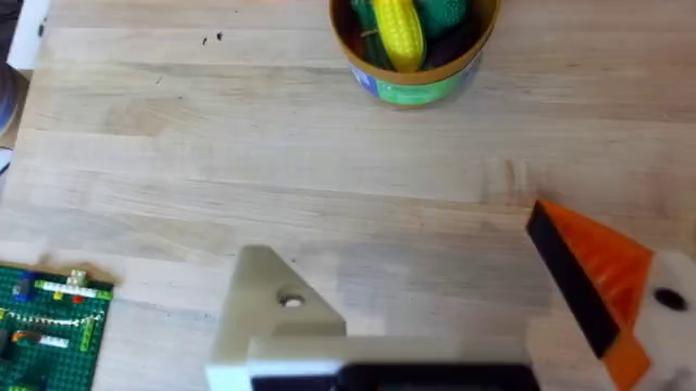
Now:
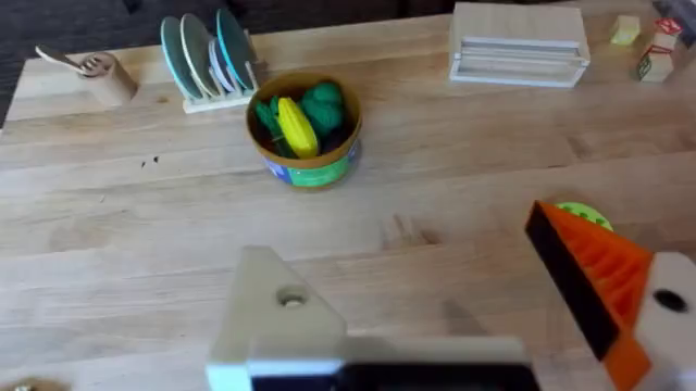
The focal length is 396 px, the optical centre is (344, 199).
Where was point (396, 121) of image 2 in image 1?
[540, 20]
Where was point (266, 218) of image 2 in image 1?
[340, 135]
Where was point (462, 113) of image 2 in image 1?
[648, 20]
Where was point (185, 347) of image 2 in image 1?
[234, 267]
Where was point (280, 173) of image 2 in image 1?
[365, 82]
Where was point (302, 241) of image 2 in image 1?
[380, 173]
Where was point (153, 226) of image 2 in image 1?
[211, 122]
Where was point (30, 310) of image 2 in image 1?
[86, 193]
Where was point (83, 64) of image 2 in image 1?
out of view
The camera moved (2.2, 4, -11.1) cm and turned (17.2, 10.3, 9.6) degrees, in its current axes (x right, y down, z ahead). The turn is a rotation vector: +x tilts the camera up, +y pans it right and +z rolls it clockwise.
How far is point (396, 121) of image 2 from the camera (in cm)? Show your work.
Match in image 1: (540, 20)
Lens distortion: small
Without the rotation = (540, 20) rotated by (-17.2, -10.3, -9.6) degrees = (427, 136)
Disparity in x = 427 - 396 = 31 px
Pixels from centre = 427 - 344 = 83 px
Depth = (focal length * move right - pixels from centre * move ahead) / disparity = (396 * 2.2 - 83 * (-11.1)) / 31 = (871.2 - (-921.3)) / 31 = 1792.5 / 31 = 57.8 cm
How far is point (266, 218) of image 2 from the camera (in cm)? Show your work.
Match in image 1: (340, 135)
Lens distortion: small
Without the rotation = (340, 135) rotated by (-17.2, -10.3, -9.6) degrees = (267, 262)
Disparity in y = 262 - 218 = 44 px
Pixels from centre = 262 - 199 = 63 px
Depth = (focal length * move down - pixels from centre * move ahead) / disparity = (396 * 4 - 63 * (-11.1)) / 44 = (1584 - (-699.3)) / 44 = 2283.3 / 44 = 51.9 cm
